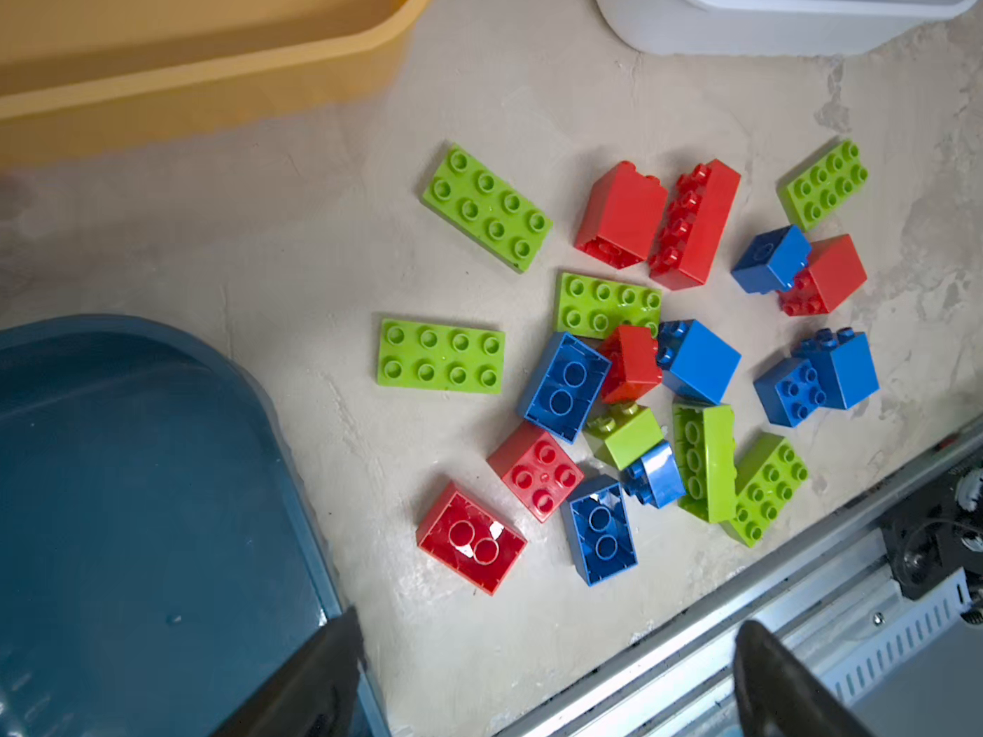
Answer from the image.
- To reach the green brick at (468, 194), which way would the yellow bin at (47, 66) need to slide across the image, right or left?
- Right.
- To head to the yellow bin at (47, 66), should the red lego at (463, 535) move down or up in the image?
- Up.
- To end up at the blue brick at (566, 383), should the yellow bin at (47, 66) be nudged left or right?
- Right.
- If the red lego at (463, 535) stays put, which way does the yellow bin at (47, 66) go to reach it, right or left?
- Right.
